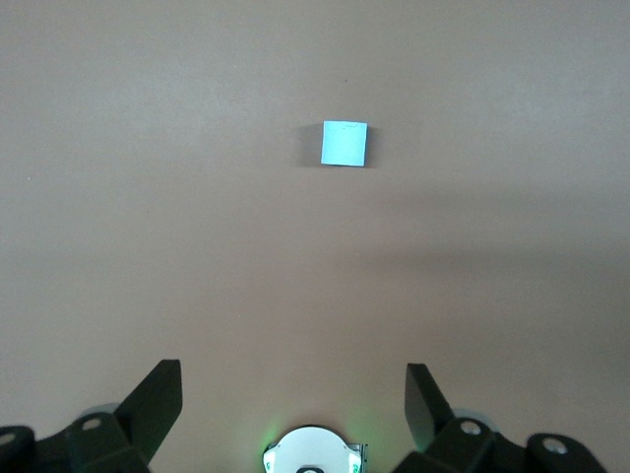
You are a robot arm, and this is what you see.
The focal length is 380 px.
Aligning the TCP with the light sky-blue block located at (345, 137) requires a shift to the right.
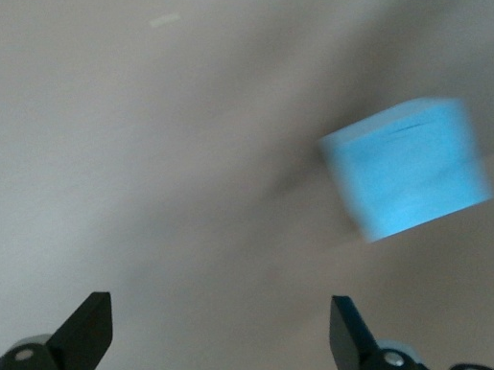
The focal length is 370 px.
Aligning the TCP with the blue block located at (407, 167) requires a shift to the right.
